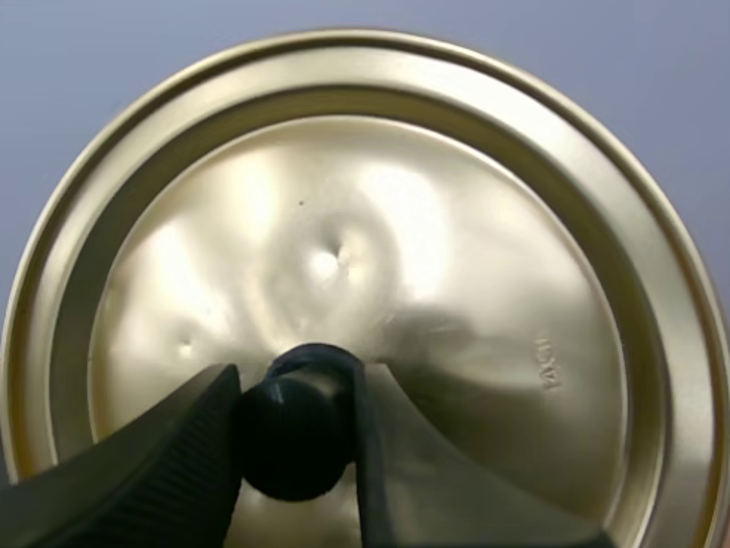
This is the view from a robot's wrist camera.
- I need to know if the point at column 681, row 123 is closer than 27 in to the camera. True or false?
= True.
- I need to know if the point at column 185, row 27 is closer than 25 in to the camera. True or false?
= True.
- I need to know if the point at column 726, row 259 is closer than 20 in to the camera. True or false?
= True.
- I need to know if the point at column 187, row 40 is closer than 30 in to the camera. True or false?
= True.
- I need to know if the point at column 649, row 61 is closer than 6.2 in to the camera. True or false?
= False.
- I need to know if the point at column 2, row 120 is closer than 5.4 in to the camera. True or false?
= False.
